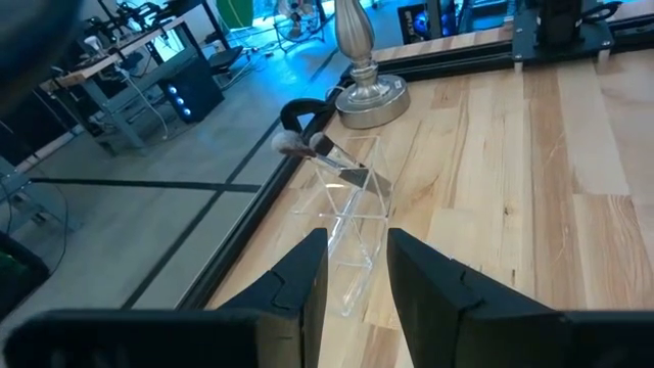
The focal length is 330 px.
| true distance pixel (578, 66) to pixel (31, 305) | 2.76 m |
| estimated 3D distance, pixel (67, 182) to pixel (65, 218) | 0.90 m |
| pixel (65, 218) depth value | 2.61 m |
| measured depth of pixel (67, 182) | 3.29 m |
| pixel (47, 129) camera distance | 3.82 m |
